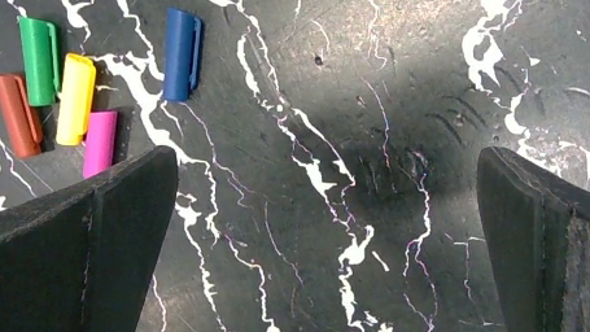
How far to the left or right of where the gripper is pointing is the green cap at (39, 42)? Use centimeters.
13.6 cm left.
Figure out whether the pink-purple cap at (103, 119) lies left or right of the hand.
Pretty sure it's left.
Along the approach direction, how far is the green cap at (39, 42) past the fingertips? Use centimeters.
Still 8.9 cm.
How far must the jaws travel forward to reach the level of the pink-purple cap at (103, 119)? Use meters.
Approximately 0.060 m.
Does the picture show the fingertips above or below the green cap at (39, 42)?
In the picture, the fingertips are below the green cap at (39, 42).
